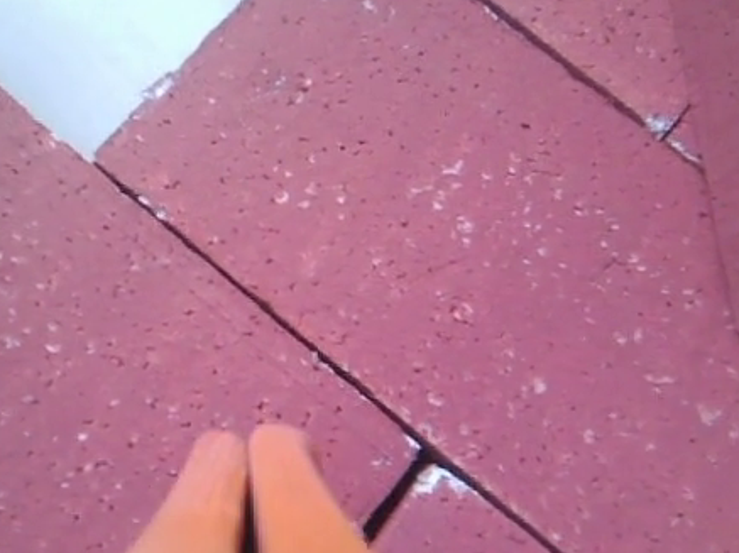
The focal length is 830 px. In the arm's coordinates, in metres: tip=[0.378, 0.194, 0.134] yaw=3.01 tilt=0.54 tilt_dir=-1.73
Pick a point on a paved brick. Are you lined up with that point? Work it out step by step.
Paved brick: pixel (489, 246)
Where the gripper would land: (237, 461)
Gap right in the image ≈ 0.071 m
Gap up in the image ≈ 0.061 m
Image right, in the arm's axes = (cos(yaw), sin(yaw)) = (cos(3.01), sin(3.01)) = (-0.991, 0.131)
Image up, in the arm's axes = (-sin(yaw), cos(yaw)) = (-0.131, -0.991)
Move = gap right × image right + gap up × image up = 0.071 × (-0.991, 0.131) + 0.061 × (-0.131, -0.991) = (-0.078, -0.051) m
Target = tip + move = (0.378, 0.194) + (-0.078, -0.051) = (0.300, 0.143) m
Distance to move = √((-0.078)² + (-0.051)²) = 0.093 m
Lined up (within 0.02 m)? 0.093 ≥ 0.02, so no
